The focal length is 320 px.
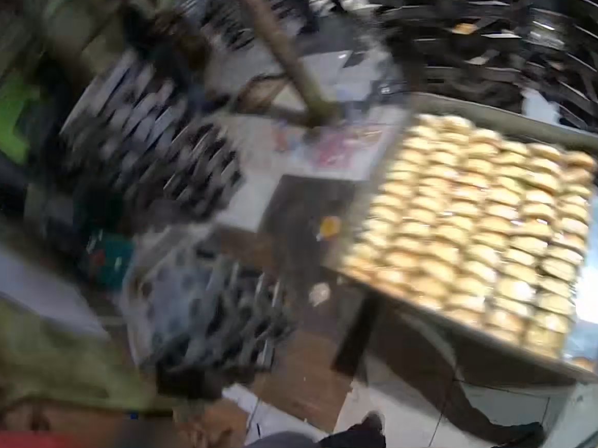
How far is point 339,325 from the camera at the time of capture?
1326 millimetres

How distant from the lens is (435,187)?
717 millimetres

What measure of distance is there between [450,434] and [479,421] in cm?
12.0

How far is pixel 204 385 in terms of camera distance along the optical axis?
4.286ft

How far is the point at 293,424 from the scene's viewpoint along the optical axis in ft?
3.893

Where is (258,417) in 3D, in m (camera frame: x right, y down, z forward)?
(-0.232, 0.889, 1.292)

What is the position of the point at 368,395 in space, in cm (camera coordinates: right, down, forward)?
(24.6, 69.1, 113.6)

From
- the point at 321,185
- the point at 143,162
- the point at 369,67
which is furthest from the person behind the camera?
the point at 369,67

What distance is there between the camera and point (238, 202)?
1.959m

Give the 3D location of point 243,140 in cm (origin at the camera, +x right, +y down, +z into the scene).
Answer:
(-39.8, -57.2, 217.3)

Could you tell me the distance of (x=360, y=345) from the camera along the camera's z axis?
4.090ft

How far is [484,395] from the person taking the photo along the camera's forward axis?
92.1 centimetres

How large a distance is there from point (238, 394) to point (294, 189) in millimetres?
1151

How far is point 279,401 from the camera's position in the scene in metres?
1.285

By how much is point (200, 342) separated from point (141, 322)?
29.0cm

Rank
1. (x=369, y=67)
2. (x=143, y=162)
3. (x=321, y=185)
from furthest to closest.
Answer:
(x=369, y=67)
(x=321, y=185)
(x=143, y=162)

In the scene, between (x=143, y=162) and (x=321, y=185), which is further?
(x=321, y=185)

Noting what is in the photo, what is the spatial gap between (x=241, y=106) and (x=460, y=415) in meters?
2.643

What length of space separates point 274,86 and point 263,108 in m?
0.207

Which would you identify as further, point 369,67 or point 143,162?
point 369,67

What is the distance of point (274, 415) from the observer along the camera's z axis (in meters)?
1.258

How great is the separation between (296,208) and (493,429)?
1.420 meters
